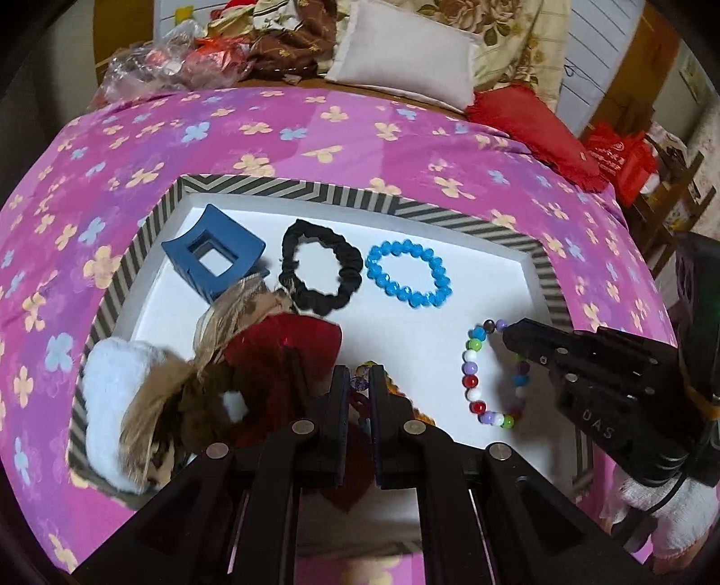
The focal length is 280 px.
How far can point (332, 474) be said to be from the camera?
0.07 m

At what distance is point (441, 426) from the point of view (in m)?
0.16

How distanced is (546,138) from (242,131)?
25.40 inches

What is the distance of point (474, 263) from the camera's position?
0.761 feet

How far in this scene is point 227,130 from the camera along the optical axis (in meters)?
0.29

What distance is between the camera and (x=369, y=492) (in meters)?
0.13

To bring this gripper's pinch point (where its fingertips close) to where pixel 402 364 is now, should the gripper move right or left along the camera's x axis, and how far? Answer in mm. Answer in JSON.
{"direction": "right", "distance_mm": 28}

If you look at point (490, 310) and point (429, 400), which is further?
point (490, 310)

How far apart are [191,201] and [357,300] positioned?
0.17 m

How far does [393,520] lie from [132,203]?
1.153ft

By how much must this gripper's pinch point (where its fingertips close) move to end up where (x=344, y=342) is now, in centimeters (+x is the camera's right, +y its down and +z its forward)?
(-1.0, -1.0, 4.3)

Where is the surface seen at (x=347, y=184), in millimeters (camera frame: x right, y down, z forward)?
(-13, -115, 253)

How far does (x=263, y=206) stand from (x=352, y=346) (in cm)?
13.3

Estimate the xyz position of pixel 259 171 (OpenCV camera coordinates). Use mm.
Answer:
(-96, -124, 229)

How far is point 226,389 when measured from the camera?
125 millimetres

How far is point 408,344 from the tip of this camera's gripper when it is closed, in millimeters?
61

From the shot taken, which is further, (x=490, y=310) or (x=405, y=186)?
(x=405, y=186)

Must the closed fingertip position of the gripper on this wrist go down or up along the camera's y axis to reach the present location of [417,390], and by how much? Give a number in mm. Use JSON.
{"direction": "down", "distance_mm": 21}

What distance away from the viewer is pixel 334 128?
31.6cm

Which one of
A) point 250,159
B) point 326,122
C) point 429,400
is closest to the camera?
point 429,400

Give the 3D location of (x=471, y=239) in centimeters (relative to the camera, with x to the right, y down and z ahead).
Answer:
(9.9, -5.6, 23.0)

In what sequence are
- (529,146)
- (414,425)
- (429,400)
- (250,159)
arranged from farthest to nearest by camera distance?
(529,146) > (250,159) > (429,400) > (414,425)

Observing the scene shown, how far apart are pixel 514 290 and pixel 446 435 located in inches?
7.84

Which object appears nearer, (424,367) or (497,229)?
(424,367)

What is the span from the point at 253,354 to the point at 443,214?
175mm

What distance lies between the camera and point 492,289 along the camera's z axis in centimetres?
22.2

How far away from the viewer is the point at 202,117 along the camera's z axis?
30.3 centimetres
